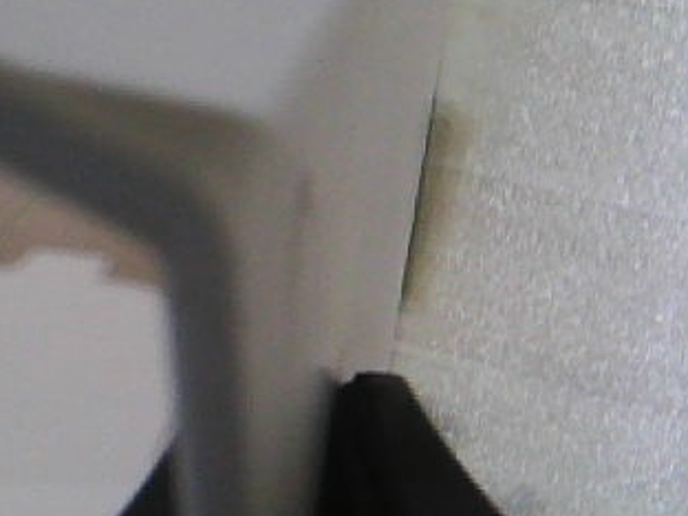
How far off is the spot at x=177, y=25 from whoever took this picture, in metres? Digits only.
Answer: 0.071
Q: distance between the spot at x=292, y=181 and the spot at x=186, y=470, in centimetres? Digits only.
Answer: 3.6
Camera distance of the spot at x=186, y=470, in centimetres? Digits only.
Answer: 9.6
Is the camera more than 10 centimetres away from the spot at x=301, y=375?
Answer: yes
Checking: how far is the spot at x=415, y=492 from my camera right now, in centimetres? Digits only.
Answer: 9.2
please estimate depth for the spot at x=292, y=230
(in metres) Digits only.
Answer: 0.075
